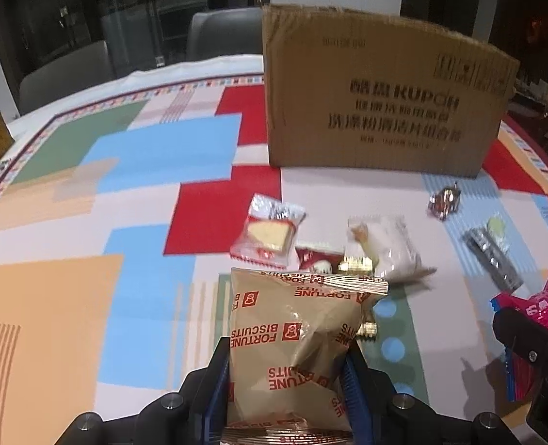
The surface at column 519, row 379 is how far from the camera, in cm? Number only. 9.3
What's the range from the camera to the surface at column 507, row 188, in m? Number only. 0.279
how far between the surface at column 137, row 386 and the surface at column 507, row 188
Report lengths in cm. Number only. 41.6
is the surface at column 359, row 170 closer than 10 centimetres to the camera no
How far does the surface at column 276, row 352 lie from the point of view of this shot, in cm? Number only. 8.6
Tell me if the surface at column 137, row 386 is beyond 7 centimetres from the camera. yes
